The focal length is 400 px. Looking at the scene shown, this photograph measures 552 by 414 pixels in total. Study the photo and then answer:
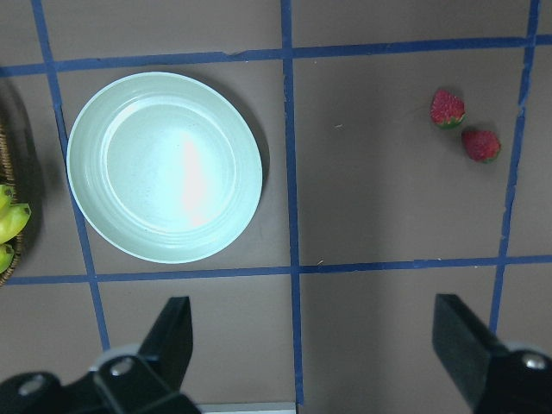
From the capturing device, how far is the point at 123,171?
0.43 m

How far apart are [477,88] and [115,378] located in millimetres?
424

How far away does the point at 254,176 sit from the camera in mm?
419

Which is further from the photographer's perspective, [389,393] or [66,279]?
[389,393]

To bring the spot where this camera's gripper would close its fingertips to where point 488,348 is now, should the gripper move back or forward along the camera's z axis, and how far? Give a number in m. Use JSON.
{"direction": "back", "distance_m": 0.052}

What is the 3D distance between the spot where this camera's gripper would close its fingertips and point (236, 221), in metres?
0.28

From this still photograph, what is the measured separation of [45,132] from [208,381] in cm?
35.5

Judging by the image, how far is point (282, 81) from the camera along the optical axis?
15.99 inches

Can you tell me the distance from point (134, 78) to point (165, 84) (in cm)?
2.9

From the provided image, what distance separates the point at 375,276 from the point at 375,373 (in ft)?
0.45

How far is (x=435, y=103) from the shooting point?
39.9cm

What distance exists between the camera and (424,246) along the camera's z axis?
18.14 inches

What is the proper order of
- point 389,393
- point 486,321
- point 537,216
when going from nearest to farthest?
point 537,216
point 486,321
point 389,393

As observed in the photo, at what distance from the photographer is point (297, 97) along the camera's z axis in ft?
1.35

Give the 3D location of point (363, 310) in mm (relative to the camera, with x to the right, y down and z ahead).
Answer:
(97, 126, 487)

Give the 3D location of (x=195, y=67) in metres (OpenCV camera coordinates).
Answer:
(-0.088, -0.138, 0.402)

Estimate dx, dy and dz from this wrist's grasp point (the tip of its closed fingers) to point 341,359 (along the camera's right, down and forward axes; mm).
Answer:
(62, 155, 350)

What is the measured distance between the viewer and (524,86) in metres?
0.41

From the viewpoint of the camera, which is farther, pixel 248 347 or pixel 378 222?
pixel 248 347

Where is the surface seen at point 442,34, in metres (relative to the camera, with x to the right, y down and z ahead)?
(0.155, -0.167, 0.393)

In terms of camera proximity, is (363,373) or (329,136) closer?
(329,136)

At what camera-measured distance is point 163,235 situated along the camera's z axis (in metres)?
0.45

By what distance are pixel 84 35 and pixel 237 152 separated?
18.7cm

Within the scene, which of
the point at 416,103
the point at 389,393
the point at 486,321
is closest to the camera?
the point at 416,103

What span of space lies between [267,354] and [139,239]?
0.705 ft

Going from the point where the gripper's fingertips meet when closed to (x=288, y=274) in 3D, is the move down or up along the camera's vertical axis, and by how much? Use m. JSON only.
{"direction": "down", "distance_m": 0.042}

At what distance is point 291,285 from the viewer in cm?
47.7
